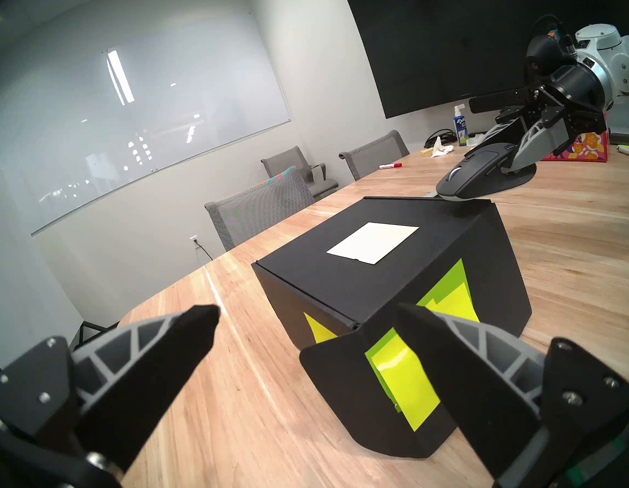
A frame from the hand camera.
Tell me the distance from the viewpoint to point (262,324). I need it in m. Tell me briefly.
0.49m, roughly.

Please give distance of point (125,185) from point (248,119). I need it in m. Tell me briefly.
It comes to 1.31m.

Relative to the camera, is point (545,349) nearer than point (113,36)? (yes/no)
Yes.

